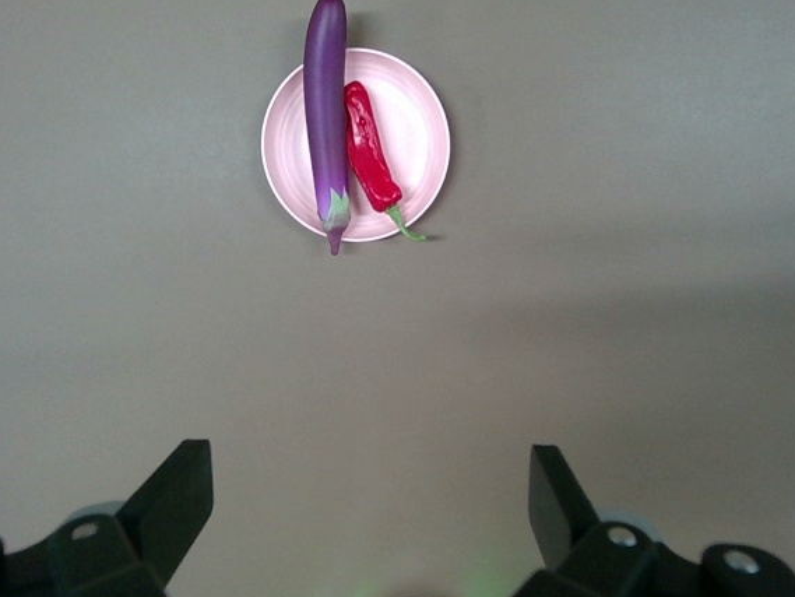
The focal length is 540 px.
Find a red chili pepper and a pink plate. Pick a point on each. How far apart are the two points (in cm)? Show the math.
Red chili pepper: at (365, 147), depth ≈ 55.2 cm
Pink plate: at (411, 119), depth ≈ 57.6 cm
Offset in the image plane ≈ 5.9 cm
Depth offset = 57.6 − 55.2 = 2.4 cm
Straight-line distance = √(offset in the image plane² + depth offset²) = √(5.9² + 2.4²) = 6.4 cm
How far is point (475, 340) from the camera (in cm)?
62.2
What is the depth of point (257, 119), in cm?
58.9
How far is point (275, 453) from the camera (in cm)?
65.2
